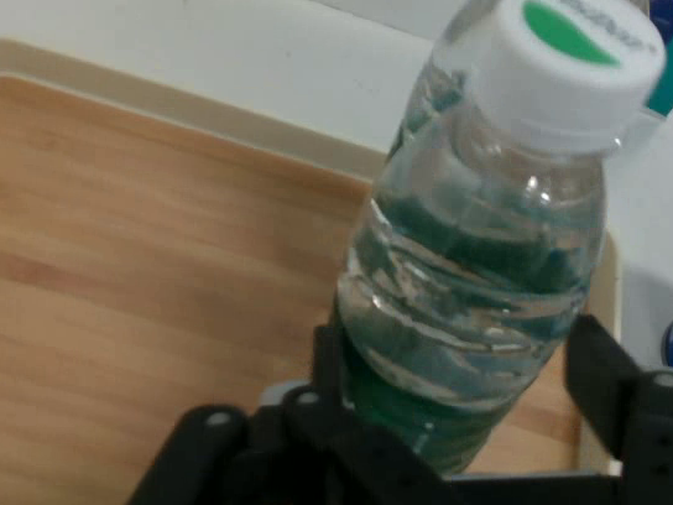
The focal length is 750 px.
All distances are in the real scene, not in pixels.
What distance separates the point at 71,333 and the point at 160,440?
54 millimetres

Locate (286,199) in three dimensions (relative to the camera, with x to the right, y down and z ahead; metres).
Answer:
(-0.022, -0.023, 0.332)

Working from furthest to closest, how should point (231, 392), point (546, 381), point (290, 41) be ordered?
1. point (290, 41)
2. point (546, 381)
3. point (231, 392)

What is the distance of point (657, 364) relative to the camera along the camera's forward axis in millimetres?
325

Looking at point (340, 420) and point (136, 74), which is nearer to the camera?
point (340, 420)

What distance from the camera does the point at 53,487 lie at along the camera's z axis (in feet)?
0.84

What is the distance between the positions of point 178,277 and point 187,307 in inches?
0.54

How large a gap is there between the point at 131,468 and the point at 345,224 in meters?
0.14

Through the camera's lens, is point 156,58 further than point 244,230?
Yes

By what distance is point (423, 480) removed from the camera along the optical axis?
107 millimetres

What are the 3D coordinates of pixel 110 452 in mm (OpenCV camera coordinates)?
(-80, 71, 265)

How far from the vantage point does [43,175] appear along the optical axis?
0.32 m

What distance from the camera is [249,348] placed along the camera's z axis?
0.963 feet

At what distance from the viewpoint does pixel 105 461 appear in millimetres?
263

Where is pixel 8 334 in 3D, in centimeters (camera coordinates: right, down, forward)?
(-12.2, 3.1, 27.9)

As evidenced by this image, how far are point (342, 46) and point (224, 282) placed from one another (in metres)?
0.15

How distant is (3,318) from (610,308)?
240mm

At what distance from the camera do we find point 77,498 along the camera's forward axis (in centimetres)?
25.6

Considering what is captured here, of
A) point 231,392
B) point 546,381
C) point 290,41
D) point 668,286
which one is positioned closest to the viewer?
point 231,392

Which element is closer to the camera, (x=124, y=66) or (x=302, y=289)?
(x=302, y=289)

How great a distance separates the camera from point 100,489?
0.849 ft

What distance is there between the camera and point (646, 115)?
406 millimetres
